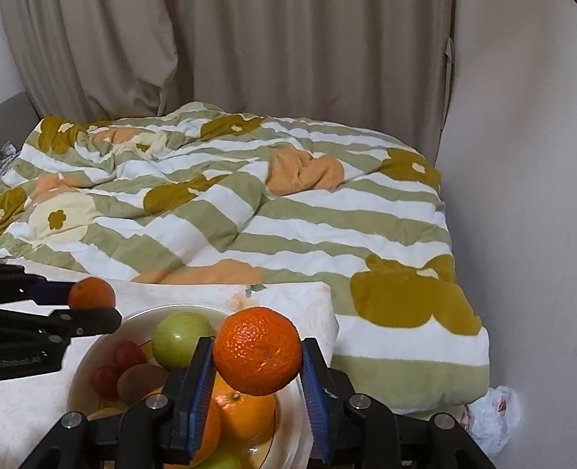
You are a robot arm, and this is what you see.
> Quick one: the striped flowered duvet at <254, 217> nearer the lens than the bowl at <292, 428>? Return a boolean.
false
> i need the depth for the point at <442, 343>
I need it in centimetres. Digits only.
33.9
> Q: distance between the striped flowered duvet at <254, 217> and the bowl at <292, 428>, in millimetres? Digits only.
550
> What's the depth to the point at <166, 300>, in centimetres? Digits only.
29.7
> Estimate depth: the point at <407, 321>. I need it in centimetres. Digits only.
37.3
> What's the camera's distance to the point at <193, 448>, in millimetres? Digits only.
56
